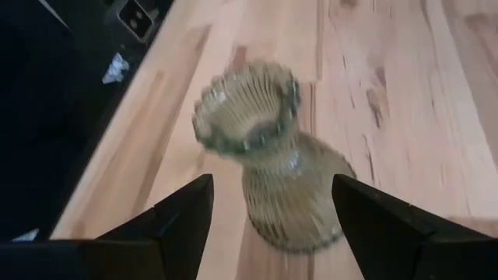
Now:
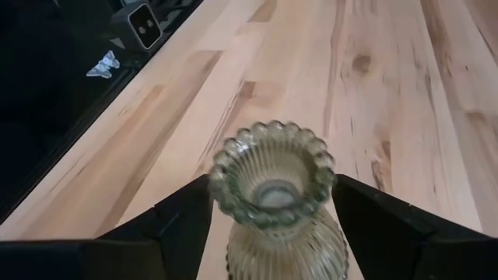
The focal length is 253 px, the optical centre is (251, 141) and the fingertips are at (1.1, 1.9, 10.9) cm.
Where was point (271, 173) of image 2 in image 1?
[255, 116]
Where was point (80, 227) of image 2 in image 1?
[117, 211]
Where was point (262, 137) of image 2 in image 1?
[236, 82]
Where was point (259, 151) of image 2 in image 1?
[237, 97]
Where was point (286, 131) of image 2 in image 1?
[255, 69]
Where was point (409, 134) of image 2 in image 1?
[404, 57]
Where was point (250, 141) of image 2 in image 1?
[226, 89]
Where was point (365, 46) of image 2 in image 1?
out of view
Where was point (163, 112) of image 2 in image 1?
[168, 96]
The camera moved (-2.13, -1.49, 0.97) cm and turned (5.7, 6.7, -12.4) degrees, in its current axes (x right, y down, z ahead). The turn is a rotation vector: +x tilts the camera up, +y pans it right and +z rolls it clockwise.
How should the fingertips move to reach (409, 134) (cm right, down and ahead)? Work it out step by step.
Same point in image 1: (404, 57)
Lens distortion: small
Without the rotation = (404, 57) rotated by (-5.7, -6.7, 12.4) degrees = (374, 117)
Disparity in x = 374 - 409 = -35 px
Pixels from centre = 374 - 251 = 123 px
Depth = (focal length × move right - pixels from centre × move ahead) / disparity = (253 × (-2.13) - 123 × 0.97) / (-35) = (-538.89 - 119.31) / (-35) = -658.2 / (-35) = 18.8 cm
Right of the camera = (x - centre x) × depth / focal length = (409 - 251) × 18.8 / 253 = 11.7 cm
Down from the camera = (y - centre y) × depth / focal length = (134 - 141) × 18.8 / 253 = -0.5 cm
From the fingertips = (right, down, depth) - fingertips = (11.7, -0.5, 18.8) - (1.1, 1.9, 10.9) = (10.6, -2.4, 7.9) cm
Between the fingers? no
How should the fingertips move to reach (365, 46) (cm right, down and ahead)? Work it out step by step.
Same point in image 1: out of view, so can't triangulate
Estimated depth ≈ 27.2 cm
Right of the camera = (x - centre x) × depth / focal length = (365 - 251) × 27.2 / 253 = 12.3 cm
Down from the camera = (y - centre y) × depth / focal length = (46 - 141) × 27.2 / 253 = -10.2 cm
From the fingertips = (right, down, depth) - fingertips = (12.3, -10.2, 27.2) - (1.1, 1.9, 10.9) = (11.2, -12.1, 16.3) cm
Between the fingers? no
